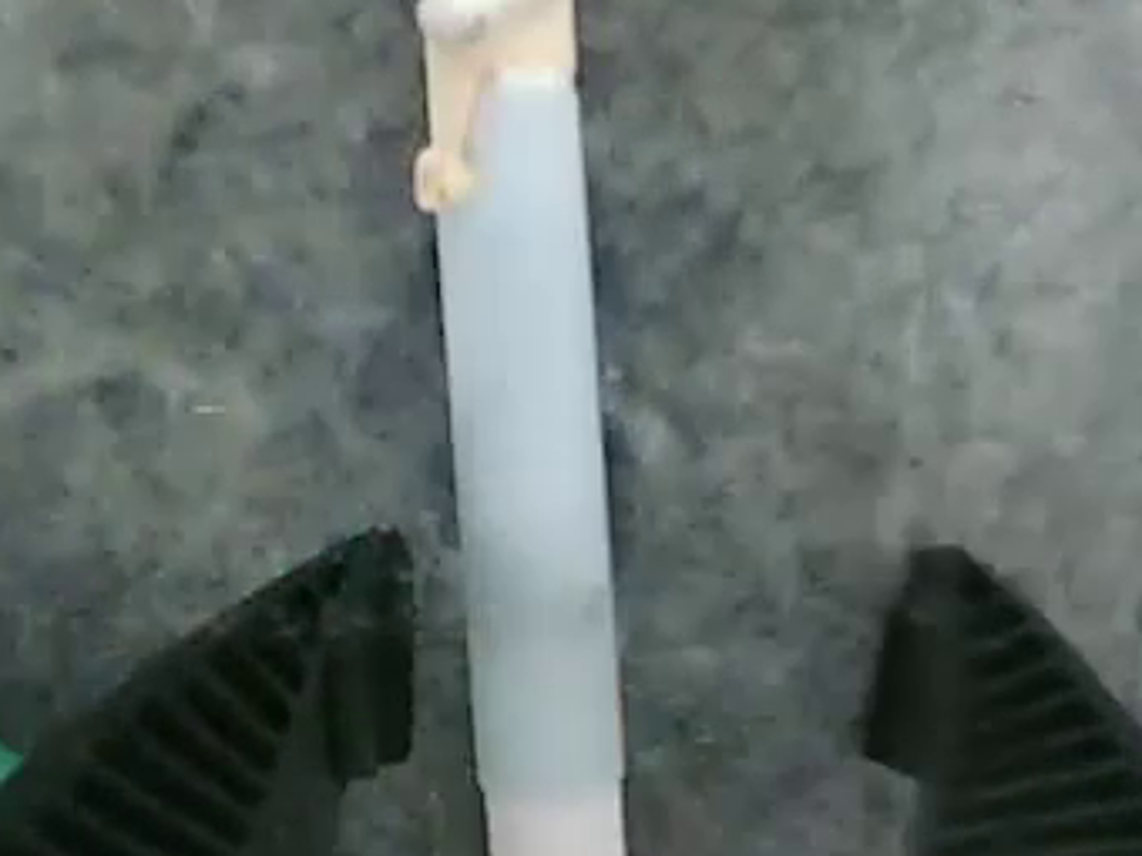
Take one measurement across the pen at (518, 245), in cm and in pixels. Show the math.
Physical size ≈ 1.3 cm
Edges: (438, 251), (589, 241)
Size in pixels = √((589 − 438)² + (251 − 241)²) = 151 px
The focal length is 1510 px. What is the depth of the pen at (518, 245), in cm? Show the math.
Depth = focal length × physical size / size in pixels = 1510 × 1.3 / 151 = 13.0 cm
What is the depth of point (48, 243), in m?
0.139
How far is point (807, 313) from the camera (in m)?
0.135
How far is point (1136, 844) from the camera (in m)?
0.092
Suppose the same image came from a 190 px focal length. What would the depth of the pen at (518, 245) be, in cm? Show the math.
Depth = focal length × physical size / size in pixels = 190 × 1.3 / 151 = 1.6 cm
